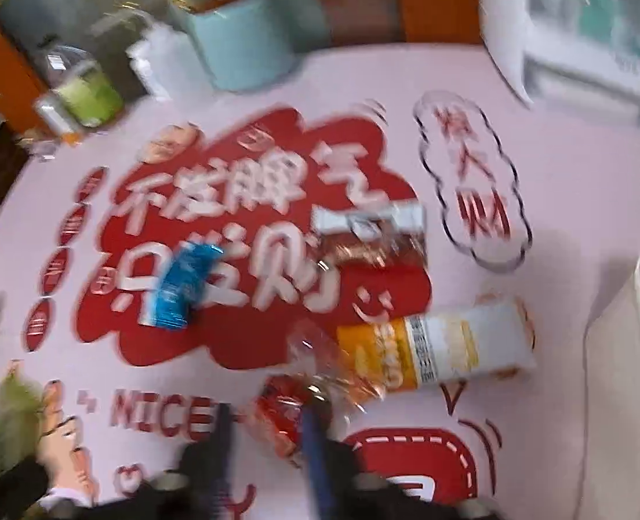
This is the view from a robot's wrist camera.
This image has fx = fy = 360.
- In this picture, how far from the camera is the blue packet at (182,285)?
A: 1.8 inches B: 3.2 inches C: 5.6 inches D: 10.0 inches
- D
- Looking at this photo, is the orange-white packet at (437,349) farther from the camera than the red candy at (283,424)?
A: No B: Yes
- B
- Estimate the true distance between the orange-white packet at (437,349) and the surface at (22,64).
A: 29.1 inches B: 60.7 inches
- A
